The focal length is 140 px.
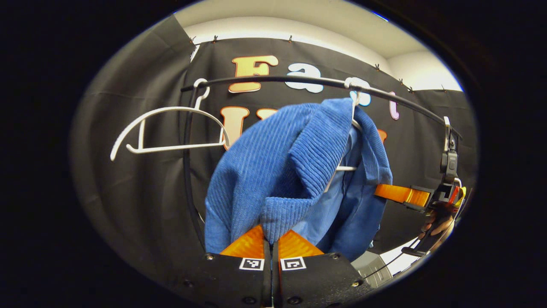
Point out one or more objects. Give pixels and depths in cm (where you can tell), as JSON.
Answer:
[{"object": "white hanger", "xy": [347, 167]}, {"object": "black rail", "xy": [299, 80], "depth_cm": 22.0}]

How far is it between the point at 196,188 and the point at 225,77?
0.82 meters

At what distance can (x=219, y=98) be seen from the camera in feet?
2.24

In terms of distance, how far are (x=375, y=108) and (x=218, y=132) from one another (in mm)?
1039

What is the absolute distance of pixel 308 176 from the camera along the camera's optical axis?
0.11 m

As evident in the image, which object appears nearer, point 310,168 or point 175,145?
point 310,168

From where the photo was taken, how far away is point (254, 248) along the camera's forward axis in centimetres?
8.0

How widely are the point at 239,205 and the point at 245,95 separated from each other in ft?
2.38

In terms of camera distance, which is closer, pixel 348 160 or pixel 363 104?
pixel 348 160

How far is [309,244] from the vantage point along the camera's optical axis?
84 millimetres

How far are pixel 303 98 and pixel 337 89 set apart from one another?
0.25m

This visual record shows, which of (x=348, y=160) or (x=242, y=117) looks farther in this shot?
(x=242, y=117)

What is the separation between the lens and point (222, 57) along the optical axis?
638 mm

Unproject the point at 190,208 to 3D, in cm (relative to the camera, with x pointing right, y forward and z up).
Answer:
(-23.5, 31.0, -17.2)

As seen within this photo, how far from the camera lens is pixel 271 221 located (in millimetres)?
99

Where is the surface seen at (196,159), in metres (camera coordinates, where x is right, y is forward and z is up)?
(-0.470, 0.746, -0.029)

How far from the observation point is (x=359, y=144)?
0.749ft

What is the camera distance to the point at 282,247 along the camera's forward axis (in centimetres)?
8.2
